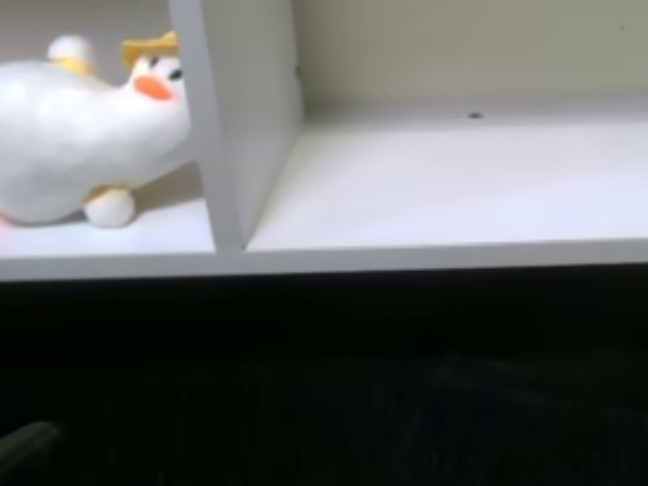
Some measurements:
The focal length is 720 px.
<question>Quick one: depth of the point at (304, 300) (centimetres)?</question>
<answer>43.8</answer>
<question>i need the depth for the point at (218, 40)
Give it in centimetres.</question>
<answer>30.4</answer>
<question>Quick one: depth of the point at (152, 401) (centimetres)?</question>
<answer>38.0</answer>
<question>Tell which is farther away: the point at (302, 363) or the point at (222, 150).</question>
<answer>point at (302, 363)</answer>
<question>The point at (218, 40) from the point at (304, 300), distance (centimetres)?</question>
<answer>18.2</answer>
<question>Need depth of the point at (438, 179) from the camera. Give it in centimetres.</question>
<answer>37.2</answer>
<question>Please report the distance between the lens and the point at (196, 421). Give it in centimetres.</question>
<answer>36.2</answer>
